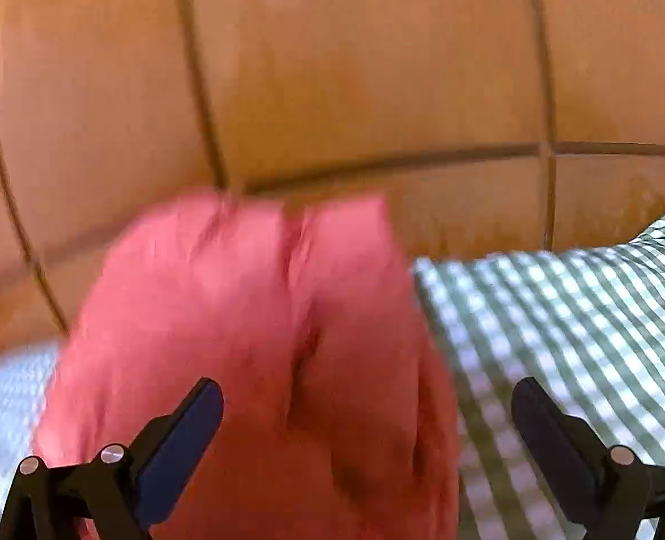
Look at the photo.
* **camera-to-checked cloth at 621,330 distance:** 227mm
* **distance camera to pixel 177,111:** 369mm
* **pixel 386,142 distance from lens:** 405mm
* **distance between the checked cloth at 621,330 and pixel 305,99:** 409mm
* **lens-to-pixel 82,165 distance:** 385mm
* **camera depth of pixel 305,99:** 375mm
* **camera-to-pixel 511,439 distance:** 179mm
